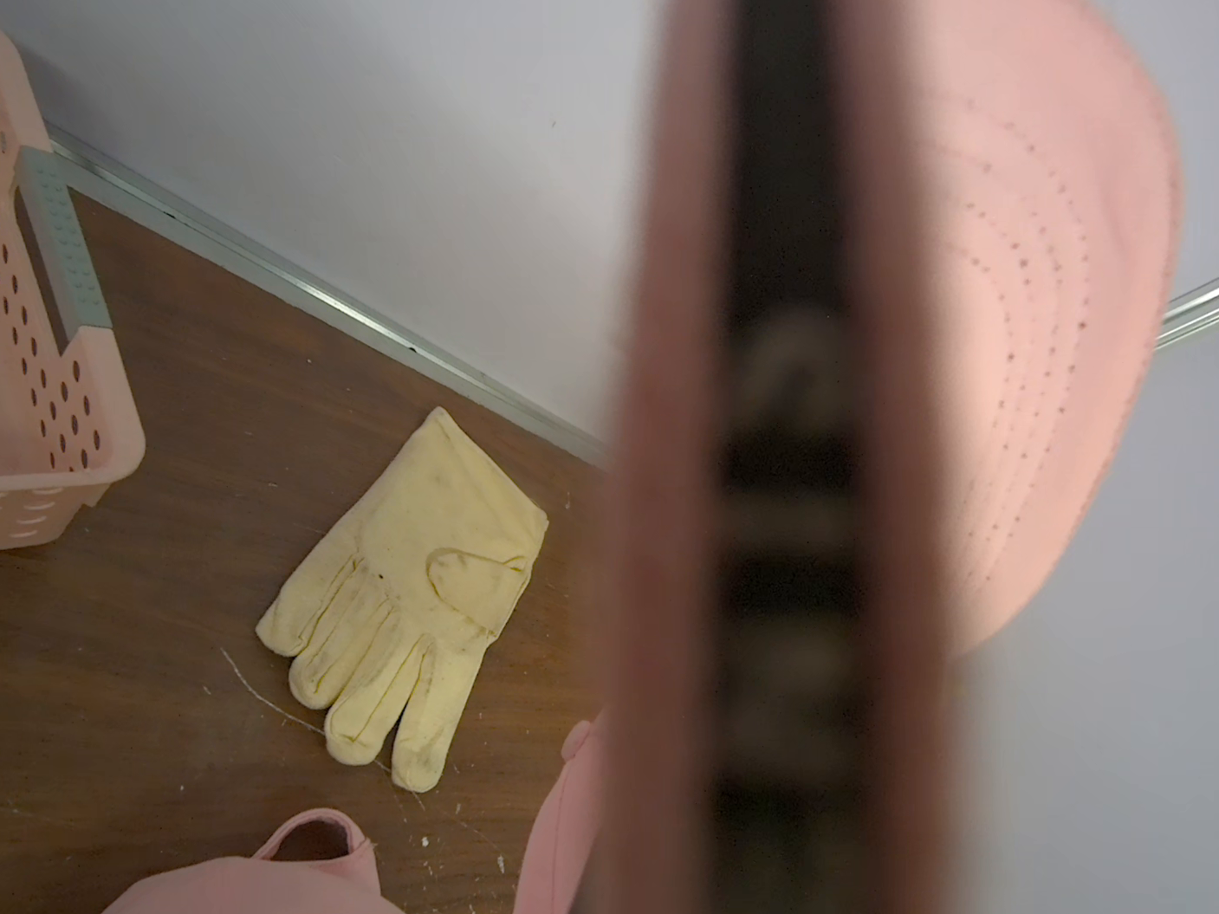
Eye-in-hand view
breadth of the cream glove located at (392,606)	0.128 metres.
